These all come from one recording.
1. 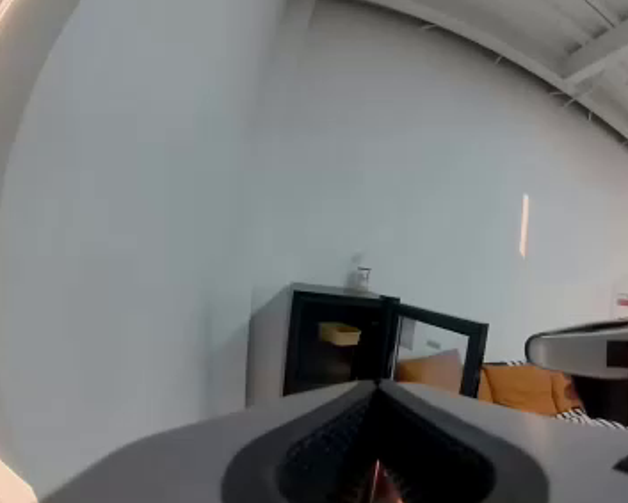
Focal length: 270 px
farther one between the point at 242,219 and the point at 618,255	The point at 618,255
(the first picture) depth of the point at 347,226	1.31m
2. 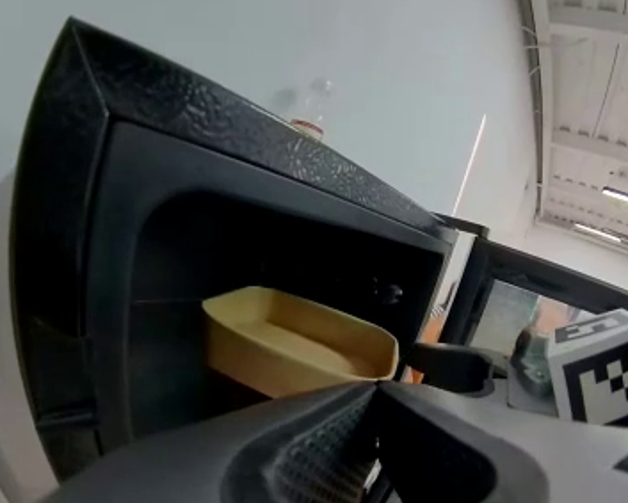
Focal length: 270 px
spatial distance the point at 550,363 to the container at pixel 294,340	0.23m
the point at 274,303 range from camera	0.30m
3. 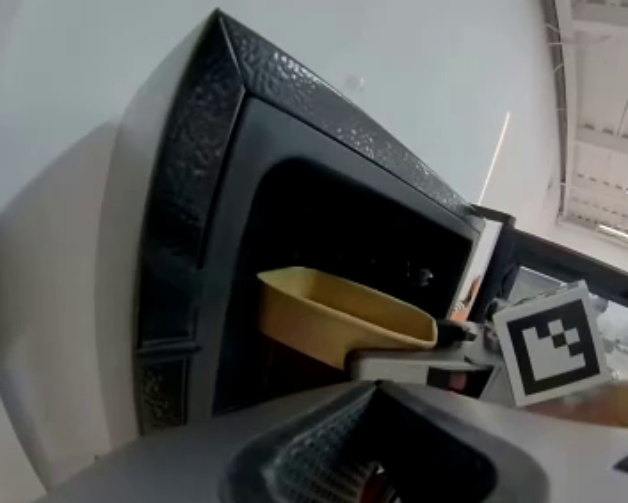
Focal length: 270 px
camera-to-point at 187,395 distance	0.10m
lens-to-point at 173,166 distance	0.08m
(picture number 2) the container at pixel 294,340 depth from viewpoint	0.27m
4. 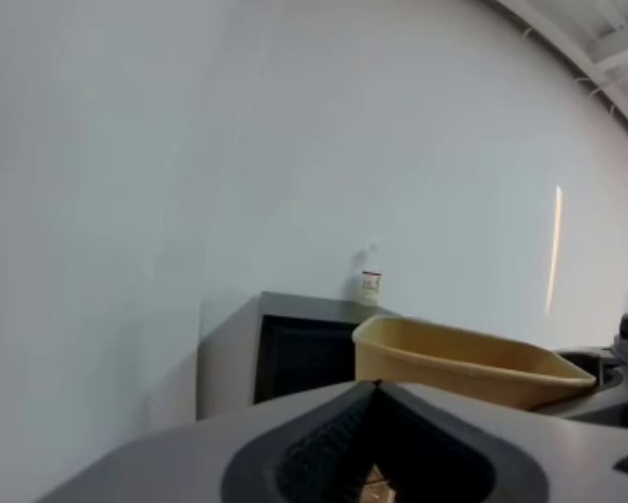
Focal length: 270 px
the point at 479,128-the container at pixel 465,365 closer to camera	The container at pixel 465,365
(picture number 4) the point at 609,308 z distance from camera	1.15m
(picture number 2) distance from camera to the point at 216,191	0.09m
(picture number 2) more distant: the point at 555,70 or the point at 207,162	The point at 555,70
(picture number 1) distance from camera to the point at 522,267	1.37m
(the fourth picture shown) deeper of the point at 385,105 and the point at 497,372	The point at 385,105
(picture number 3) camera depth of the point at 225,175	0.09m
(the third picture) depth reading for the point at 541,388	0.12m
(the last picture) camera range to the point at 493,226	0.98m
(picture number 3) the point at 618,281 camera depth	0.21m
